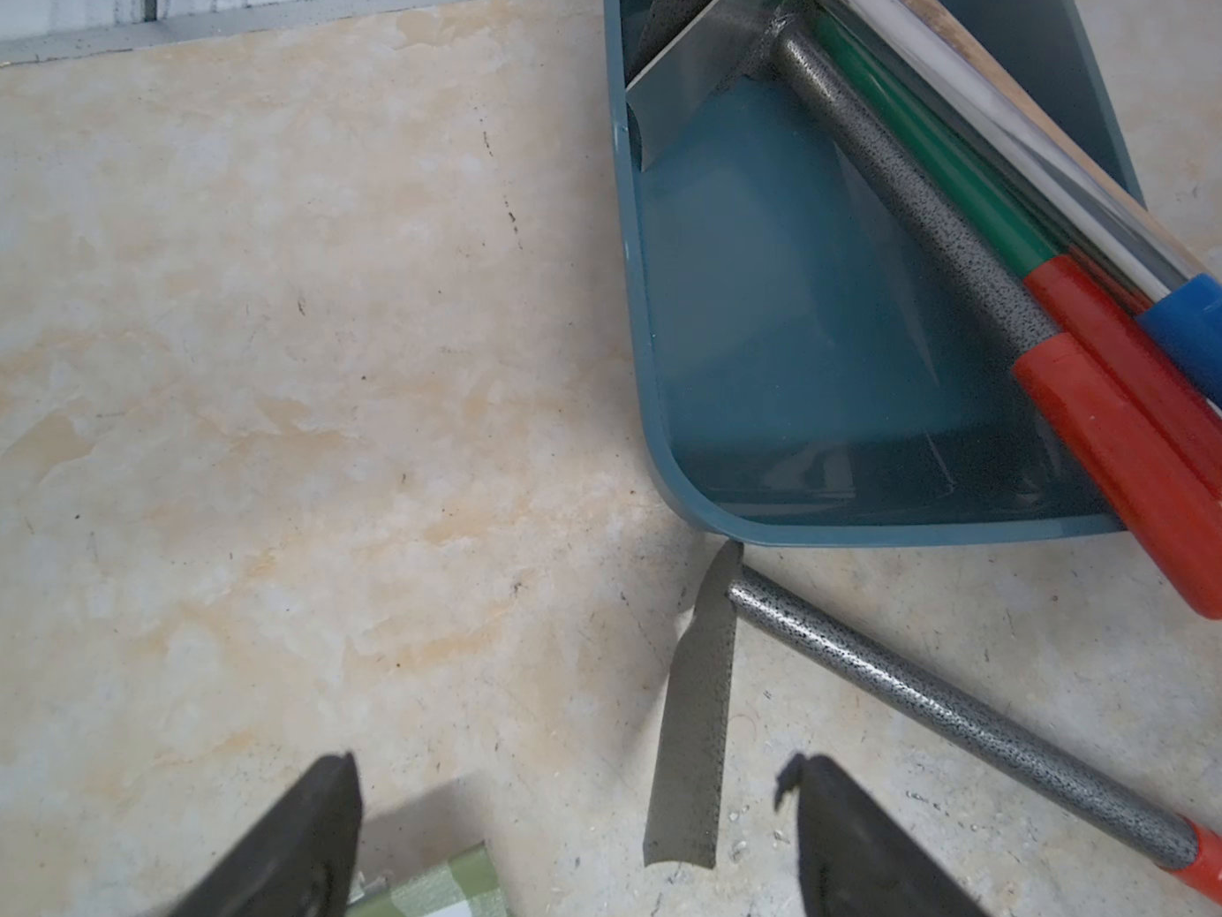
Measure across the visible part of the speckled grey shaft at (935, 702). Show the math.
True span ≈ 21.8 cm
Edge pixels: (732, 582), (1195, 856)
Span in the image = sqrt((1195 - 732)^2 + (856 - 582)^2) = 538 px
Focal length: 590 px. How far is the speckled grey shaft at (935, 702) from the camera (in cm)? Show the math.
Distance from the camera = focal length * true span / span in the image = 590 * 21.8 / 538 = 23.9 cm
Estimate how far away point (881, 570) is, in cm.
29.6
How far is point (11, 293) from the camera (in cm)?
30.5
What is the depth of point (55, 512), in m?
0.278
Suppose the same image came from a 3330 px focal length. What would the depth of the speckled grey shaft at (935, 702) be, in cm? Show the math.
Distance from the camera = focal length * true span / span in the image = 3330 * 21.8 / 538 = 134.9 cm
